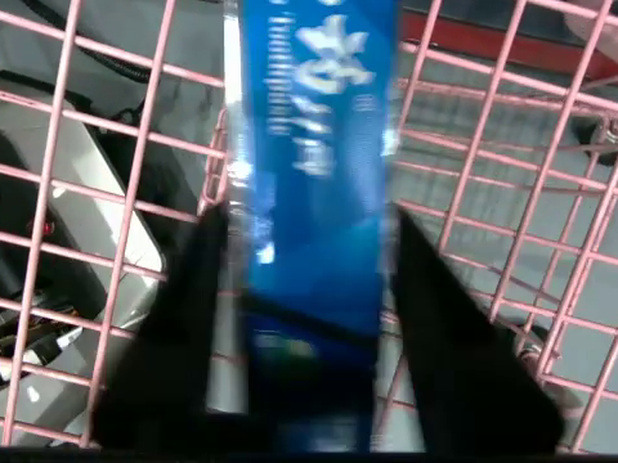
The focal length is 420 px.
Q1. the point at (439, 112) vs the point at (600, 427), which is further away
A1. The point at (600, 427).

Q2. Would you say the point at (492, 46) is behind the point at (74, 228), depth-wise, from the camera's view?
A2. Yes.

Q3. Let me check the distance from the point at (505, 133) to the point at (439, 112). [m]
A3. 0.120 m.

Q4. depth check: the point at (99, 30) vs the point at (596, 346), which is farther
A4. The point at (596, 346).

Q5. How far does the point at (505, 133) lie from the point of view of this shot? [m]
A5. 0.712 m.

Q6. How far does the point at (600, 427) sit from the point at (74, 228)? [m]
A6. 0.972 m.

